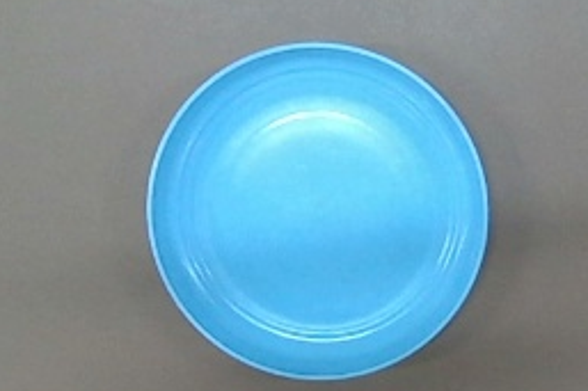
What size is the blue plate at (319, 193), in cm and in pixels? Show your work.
Physical size ≈ 19.5 cm
Edge pixels: (149, 211), (486, 211)
Size in the image = 486 - 149 = 337 px
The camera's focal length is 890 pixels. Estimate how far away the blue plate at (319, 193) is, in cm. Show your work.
Distance = focal length · physical size / size in the image = 890 · 19.5 / 337 = 51.5 cm
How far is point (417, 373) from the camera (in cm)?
55.4
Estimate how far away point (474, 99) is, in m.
0.515
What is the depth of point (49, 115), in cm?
52.9
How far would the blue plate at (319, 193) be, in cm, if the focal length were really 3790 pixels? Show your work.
Distance = focal length · physical size / size in the image = 3790 · 19.5 / 337 = 219.3 cm
